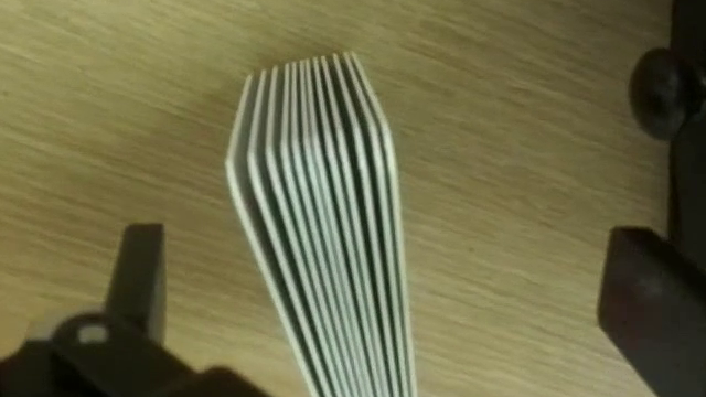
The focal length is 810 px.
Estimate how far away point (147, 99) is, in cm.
25.4
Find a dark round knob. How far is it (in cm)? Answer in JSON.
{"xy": [676, 96], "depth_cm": 20.1}
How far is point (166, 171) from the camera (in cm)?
26.1
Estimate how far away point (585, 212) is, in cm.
25.6
